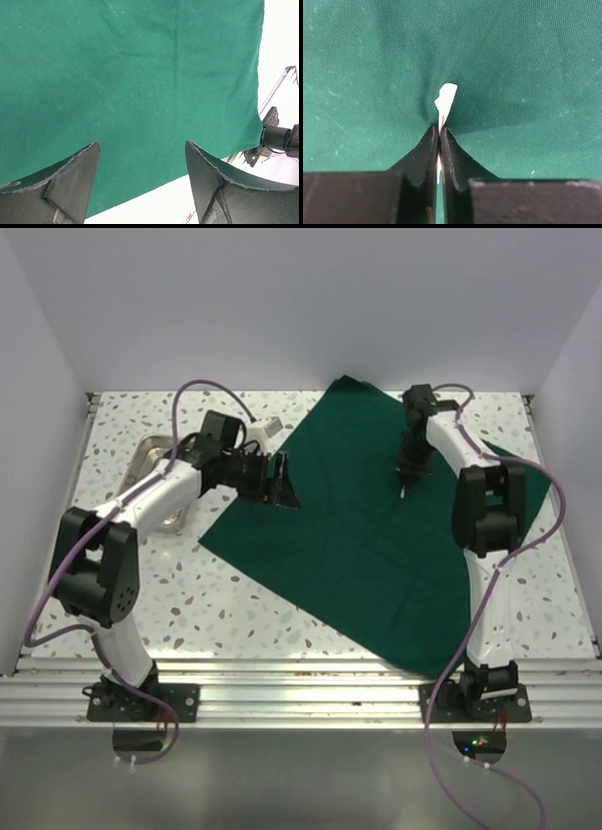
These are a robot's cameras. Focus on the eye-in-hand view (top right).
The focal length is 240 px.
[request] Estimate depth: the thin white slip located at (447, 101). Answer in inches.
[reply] about 5.3 inches
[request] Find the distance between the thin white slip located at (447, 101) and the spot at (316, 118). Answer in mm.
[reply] about 84 millimetres
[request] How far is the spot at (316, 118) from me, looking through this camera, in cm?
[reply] about 14.5 centimetres
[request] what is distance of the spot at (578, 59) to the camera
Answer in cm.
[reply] about 11.9 centimetres
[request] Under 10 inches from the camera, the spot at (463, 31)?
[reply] yes
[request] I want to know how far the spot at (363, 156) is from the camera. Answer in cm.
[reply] about 16.6 centimetres
